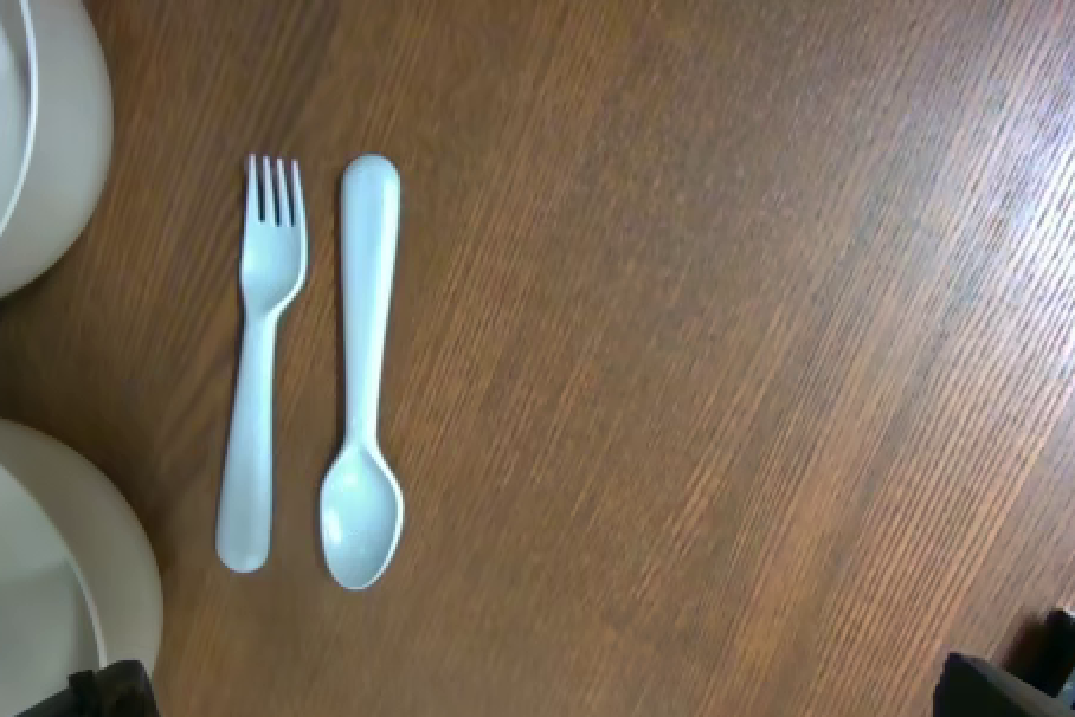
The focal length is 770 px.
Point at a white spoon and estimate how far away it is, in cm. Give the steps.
Position in the image: (361, 493)
Edges: (362, 157), (362, 588)
Apparent size = 588 - 157 = 431 px
Actual size ≈ 16.2 cm
Distance = focal length · actual size / apparent size = 770 · 16.2 / 431 = 28.9 cm
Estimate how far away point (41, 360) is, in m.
0.313
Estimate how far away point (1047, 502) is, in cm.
27.1
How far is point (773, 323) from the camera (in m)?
0.273
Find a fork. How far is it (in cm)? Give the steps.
Position in the image: (273, 268)
Edges: (247, 572), (281, 159)
Apparent size = √((281 - 247)² + (572 - 159)²) = 414 px
Actual size ≈ 16.0 cm
Distance = focal length · actual size / apparent size = 770 · 16.0 / 414 = 29.8 cm
